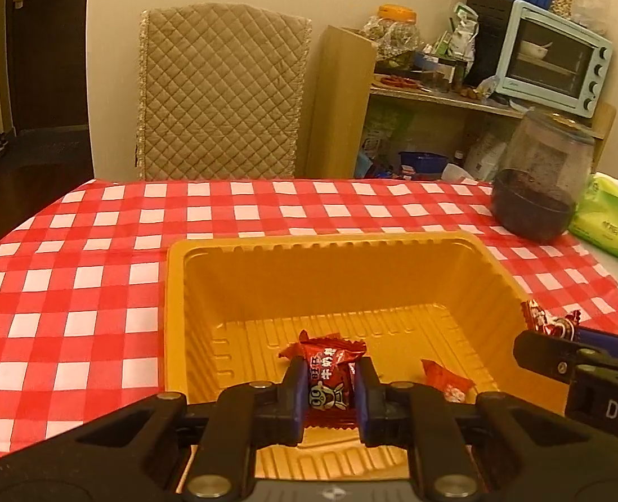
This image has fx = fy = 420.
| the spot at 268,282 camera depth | 0.339 metres. |
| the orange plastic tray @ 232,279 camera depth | 0.330 metres. |
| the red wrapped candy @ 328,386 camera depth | 0.135 metres. |
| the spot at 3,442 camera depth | 0.209 metres. |
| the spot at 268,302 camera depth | 0.345 metres. |
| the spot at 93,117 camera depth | 1.179 metres. |
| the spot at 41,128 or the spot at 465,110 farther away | The spot at 41,128. |
